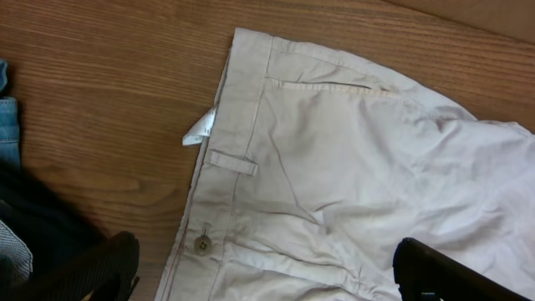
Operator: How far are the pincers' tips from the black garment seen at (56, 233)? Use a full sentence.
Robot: From the end effector fingertips to the black garment seen at (56, 233) it is 24.9 centimeters.
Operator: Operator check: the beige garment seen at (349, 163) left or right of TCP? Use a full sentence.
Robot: To reach the beige garment seen at (349, 163), the hand has to go right.
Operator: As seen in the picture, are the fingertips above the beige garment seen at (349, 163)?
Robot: No.
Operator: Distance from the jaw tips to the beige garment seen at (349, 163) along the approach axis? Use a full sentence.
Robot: Measured along the approach axis, the fingertips are short of the beige garment seen at (349, 163) by 19.9 centimeters.
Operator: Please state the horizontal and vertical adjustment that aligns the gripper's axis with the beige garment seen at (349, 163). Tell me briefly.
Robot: Go 9.2 centimeters right and 7.5 centimeters down.
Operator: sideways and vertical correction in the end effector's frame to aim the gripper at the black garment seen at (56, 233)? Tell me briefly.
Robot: You'd move 19.4 centimeters left and 10.4 centimeters down.
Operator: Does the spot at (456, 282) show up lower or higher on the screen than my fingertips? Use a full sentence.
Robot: The spot at (456, 282) is lower in the camera image.
